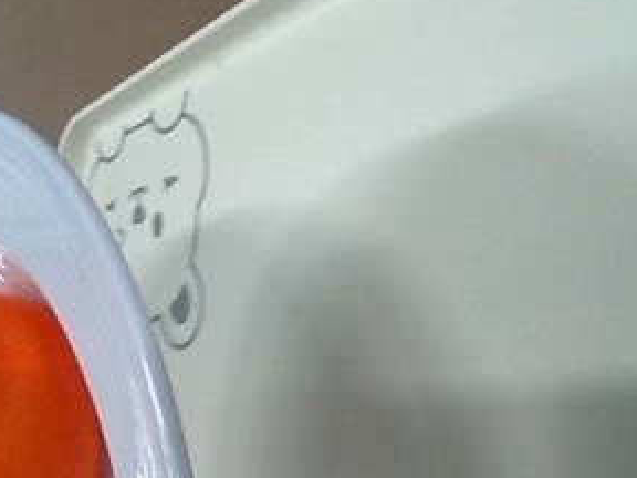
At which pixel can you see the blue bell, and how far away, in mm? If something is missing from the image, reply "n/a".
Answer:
n/a
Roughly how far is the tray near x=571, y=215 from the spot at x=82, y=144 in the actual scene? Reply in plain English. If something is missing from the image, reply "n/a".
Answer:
About 284 mm.
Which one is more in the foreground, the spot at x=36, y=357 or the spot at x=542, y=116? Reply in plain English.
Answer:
The spot at x=36, y=357 is closer to the camera.
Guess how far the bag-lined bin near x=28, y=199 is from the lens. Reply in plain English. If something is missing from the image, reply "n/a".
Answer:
n/a
